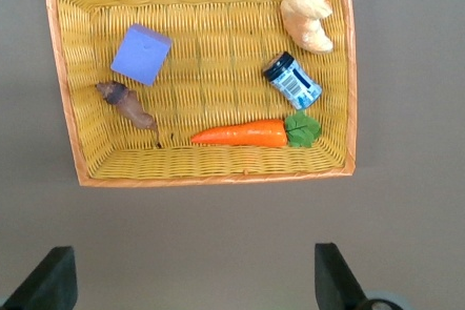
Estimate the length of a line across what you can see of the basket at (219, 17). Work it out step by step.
True span ≈ 39.2 cm
Edges: (60, 86), (356, 71)
Span in the image = √((356 - 60)² + (86 - 71)²) = 296 px
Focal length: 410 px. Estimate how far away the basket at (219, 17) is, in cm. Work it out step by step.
Distance = focal length × true span / span in the image = 410 × 39.2 / 296 = 54.3 cm
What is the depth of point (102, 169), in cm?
58.6
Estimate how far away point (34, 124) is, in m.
0.62
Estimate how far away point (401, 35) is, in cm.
58.7
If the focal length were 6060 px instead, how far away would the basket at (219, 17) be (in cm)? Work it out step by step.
Distance = focal length × true span / span in the image = 6060 × 39.2 / 296 = 802.5 cm
